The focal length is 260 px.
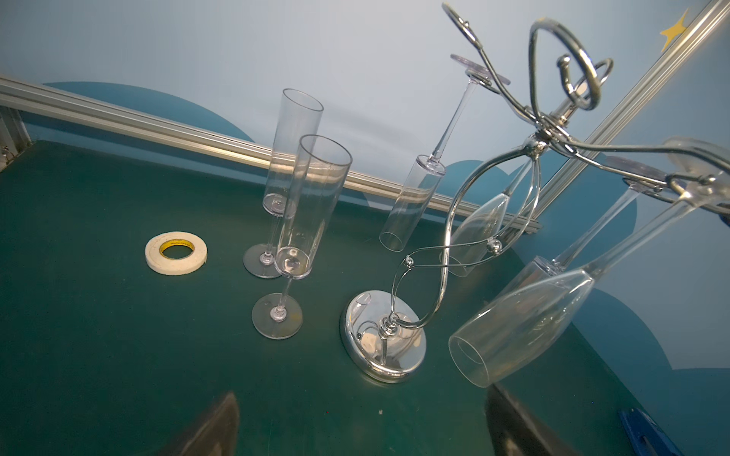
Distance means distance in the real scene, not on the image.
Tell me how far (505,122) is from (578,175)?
12.55 inches

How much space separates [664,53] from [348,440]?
3.240ft

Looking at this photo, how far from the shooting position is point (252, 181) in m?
0.538

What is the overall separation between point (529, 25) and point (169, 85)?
649mm

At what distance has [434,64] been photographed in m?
0.487

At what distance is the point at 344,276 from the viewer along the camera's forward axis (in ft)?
1.514

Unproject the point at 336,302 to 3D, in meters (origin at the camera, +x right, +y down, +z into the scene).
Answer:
(-0.037, 0.073, 0.417)

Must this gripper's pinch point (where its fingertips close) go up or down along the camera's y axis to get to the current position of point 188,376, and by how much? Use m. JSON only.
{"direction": "down", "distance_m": 0.071}

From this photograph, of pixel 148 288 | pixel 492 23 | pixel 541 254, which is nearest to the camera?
pixel 148 288

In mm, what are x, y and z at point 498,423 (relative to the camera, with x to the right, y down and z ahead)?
(45, 50, 81)

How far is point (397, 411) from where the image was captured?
0.337m

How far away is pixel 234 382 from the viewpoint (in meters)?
0.289

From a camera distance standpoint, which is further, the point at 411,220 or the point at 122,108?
the point at 122,108

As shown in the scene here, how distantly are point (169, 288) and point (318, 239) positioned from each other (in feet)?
0.718

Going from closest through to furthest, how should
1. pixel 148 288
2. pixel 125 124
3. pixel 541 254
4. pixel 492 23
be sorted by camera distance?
pixel 148 288
pixel 125 124
pixel 492 23
pixel 541 254

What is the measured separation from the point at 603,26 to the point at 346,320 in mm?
736

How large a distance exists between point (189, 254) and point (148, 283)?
0.062 meters

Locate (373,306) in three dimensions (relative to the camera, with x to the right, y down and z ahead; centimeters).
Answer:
(2.4, 7.9, 41.4)

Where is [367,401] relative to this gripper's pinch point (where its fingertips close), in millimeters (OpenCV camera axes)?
(12, 126, 237)

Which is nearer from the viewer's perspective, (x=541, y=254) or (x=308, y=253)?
(x=308, y=253)

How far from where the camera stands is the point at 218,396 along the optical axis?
275 millimetres

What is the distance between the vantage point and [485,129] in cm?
61.2

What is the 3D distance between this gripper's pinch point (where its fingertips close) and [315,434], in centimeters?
23.9

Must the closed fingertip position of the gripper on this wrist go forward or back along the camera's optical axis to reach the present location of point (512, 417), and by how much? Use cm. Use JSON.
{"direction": "back", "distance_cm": 1.9}

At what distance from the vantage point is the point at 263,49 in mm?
412

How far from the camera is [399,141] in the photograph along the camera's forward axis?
22.89 inches
